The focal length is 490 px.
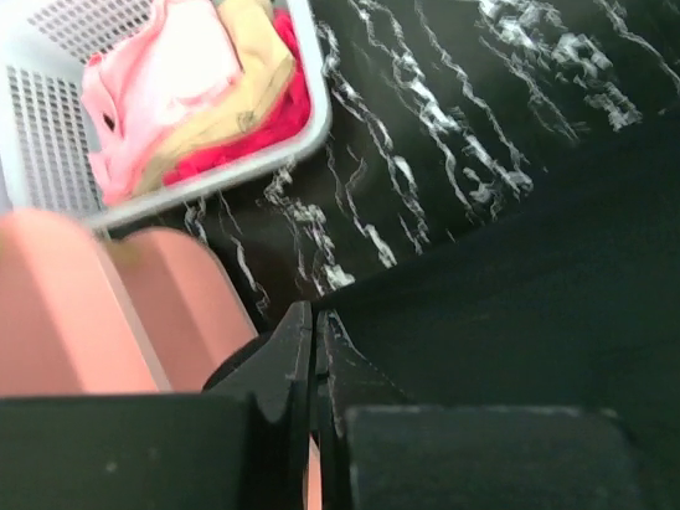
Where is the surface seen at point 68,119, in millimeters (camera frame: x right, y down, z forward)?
(-321, -160, 556)

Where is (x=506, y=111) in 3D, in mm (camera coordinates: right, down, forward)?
(155, -135, 456)

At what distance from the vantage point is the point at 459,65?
18.48 inches

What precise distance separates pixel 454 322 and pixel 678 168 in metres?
0.22

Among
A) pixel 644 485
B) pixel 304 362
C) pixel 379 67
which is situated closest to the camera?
pixel 644 485

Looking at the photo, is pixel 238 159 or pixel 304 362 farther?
pixel 238 159

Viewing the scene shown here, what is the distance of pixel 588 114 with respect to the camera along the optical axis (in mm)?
437

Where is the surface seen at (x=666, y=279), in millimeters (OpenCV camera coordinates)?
(266, 20, 400)

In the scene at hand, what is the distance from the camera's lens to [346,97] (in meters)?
0.50

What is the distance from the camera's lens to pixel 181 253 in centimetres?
51.3

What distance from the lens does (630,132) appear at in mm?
421

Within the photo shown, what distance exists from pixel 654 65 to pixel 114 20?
0.54 m

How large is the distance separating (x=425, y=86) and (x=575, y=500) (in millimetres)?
488

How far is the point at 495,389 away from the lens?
44.1 centimetres

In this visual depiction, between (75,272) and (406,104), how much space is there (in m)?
0.34

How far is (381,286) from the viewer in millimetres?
480

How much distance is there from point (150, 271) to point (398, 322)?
0.897 feet

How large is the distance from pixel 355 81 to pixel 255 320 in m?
0.27

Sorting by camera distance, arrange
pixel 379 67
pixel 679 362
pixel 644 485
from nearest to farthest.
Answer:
1. pixel 644 485
2. pixel 679 362
3. pixel 379 67

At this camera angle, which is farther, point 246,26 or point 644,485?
point 246,26

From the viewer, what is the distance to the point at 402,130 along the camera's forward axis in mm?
483

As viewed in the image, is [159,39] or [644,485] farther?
[159,39]

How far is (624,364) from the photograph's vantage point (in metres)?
0.41
